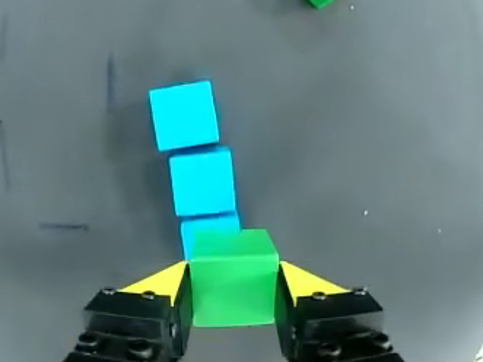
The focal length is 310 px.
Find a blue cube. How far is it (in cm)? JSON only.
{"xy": [181, 107], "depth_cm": 14.4}
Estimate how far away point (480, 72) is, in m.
0.189
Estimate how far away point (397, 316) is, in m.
0.201
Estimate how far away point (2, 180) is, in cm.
16.6
